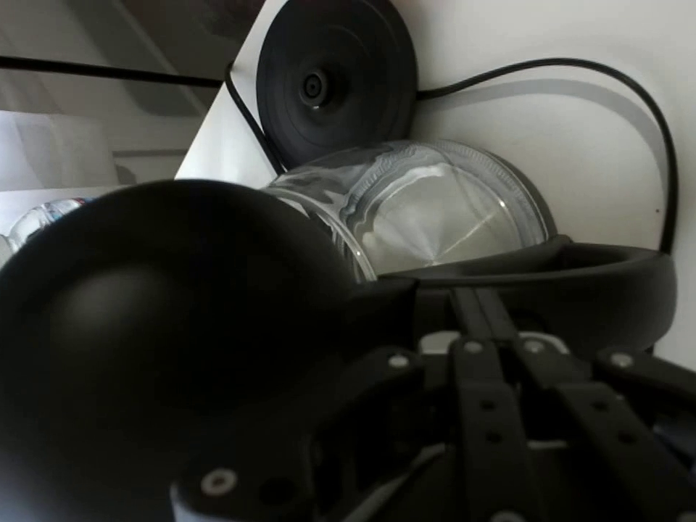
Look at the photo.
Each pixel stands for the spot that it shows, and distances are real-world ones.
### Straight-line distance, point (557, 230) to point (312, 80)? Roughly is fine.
215 mm

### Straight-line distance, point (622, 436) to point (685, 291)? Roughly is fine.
256 mm

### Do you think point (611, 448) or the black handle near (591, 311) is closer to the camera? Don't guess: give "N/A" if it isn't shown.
point (611, 448)

